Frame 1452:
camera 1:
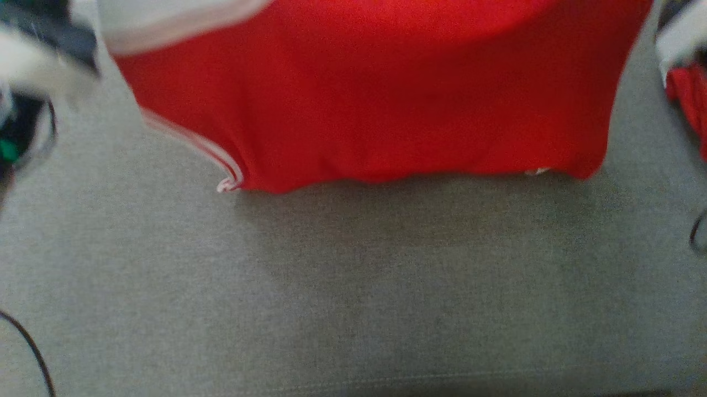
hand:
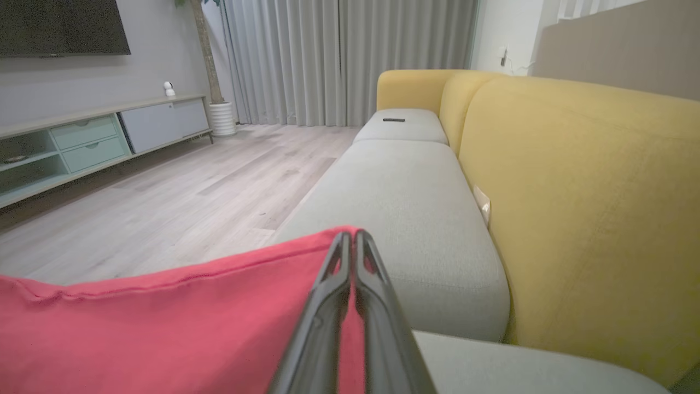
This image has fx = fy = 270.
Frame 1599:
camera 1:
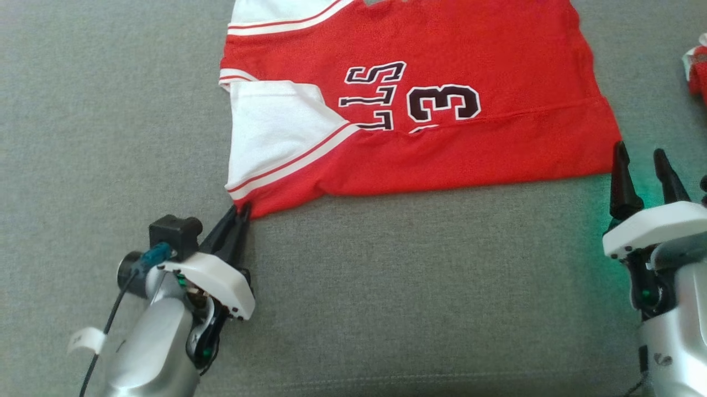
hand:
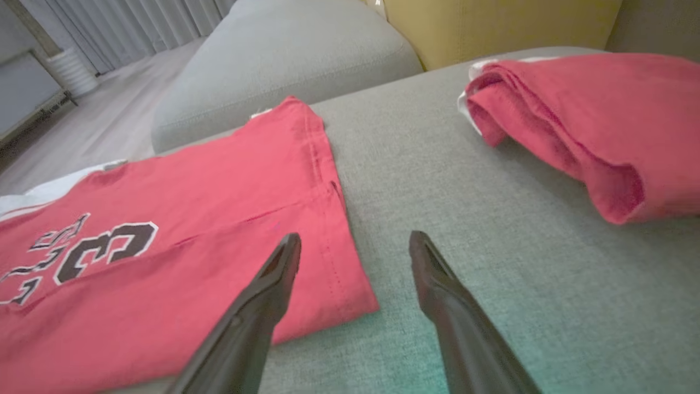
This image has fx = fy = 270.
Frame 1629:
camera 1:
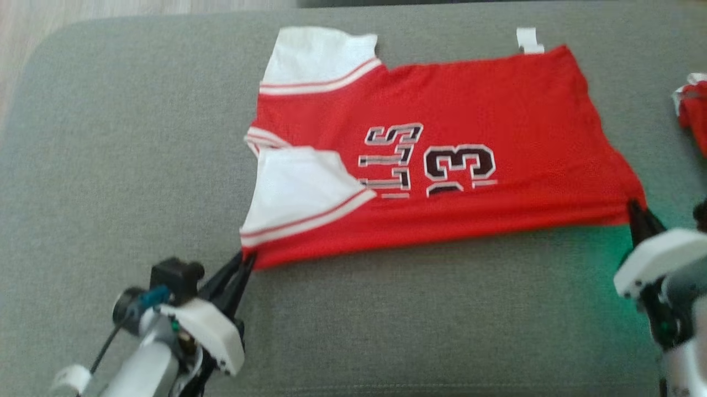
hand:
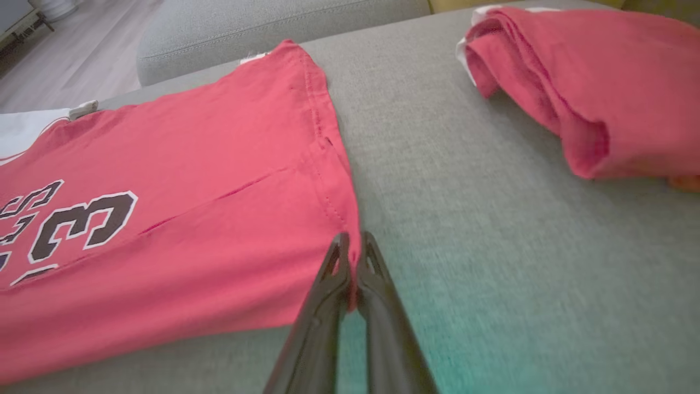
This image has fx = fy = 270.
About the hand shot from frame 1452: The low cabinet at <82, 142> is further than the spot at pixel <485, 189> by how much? From the viewpoint, the low cabinet at <82, 142> is farther than the spot at pixel <485, 189> by approximately 0.85 metres.
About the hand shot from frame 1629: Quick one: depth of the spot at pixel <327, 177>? From the lens, the spot at pixel <327, 177> is about 0.15 metres away.
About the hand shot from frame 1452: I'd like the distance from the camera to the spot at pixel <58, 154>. The spot at pixel <58, 154> appears at a camera distance of 1.57 metres.
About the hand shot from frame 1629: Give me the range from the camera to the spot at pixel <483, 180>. The depth of the spot at pixel <483, 180> is 0.15 metres.
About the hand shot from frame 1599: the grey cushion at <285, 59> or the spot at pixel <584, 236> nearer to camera Between the grey cushion at <285, 59> and the spot at pixel <584, 236>, the lens is nearest to the spot at pixel <584, 236>.
